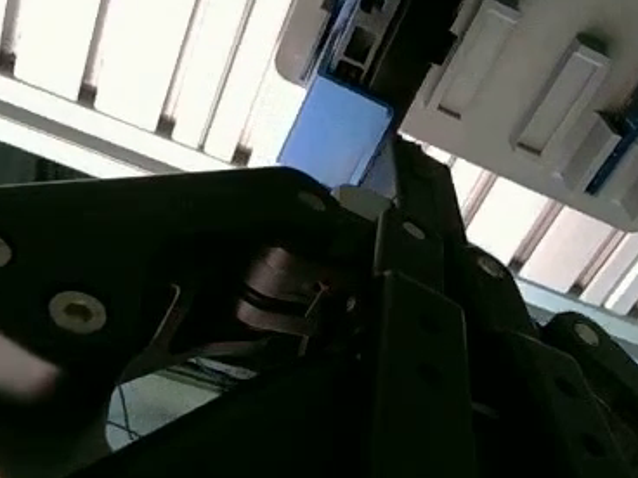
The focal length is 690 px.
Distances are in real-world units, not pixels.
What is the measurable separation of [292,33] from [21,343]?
26.0 cm

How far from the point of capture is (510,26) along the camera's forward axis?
0.951 ft

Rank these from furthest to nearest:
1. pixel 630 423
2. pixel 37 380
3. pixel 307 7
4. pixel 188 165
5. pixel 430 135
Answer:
pixel 188 165 > pixel 430 135 > pixel 307 7 > pixel 630 423 > pixel 37 380

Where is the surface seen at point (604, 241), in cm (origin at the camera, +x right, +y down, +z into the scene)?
(15.3, 0.1, 36.0)

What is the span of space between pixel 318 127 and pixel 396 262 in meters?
0.069

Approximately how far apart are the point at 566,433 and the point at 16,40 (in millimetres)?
324

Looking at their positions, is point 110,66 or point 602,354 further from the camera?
point 110,66

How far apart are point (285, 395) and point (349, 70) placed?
0.104 meters

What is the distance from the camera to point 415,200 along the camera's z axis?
13.8 cm

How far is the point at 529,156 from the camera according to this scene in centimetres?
31.7

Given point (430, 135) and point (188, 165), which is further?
point (188, 165)

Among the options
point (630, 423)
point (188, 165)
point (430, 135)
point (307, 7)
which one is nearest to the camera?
point (630, 423)

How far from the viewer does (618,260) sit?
363 mm

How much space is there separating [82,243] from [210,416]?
27 mm

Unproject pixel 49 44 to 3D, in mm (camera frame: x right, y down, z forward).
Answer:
(-126, -92, 327)

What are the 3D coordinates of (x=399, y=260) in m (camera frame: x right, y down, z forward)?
(0.013, 0.003, 0.110)

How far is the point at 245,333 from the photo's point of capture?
11.0 centimetres

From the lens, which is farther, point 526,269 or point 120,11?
point 526,269

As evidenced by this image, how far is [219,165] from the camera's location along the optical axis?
0.354 meters

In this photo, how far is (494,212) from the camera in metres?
0.354

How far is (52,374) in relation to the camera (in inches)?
2.72

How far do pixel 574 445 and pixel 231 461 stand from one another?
0.135ft

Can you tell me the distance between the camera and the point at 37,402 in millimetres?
72
